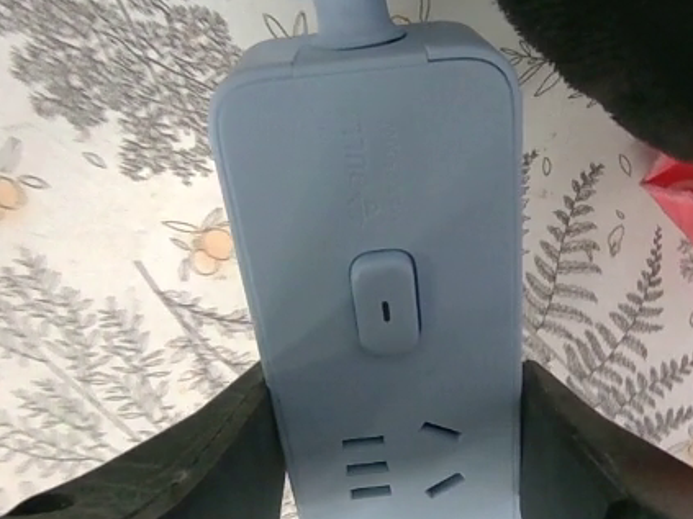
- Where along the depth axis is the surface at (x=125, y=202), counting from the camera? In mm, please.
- 209 millimetres
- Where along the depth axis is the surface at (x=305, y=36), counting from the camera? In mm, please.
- 111 millimetres
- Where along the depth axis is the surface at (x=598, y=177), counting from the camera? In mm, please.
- 200 millimetres
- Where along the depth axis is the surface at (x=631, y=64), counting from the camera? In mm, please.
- 119 millimetres
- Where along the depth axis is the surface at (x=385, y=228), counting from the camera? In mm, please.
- 105 millimetres
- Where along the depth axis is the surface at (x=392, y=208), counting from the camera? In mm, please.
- 104 millimetres
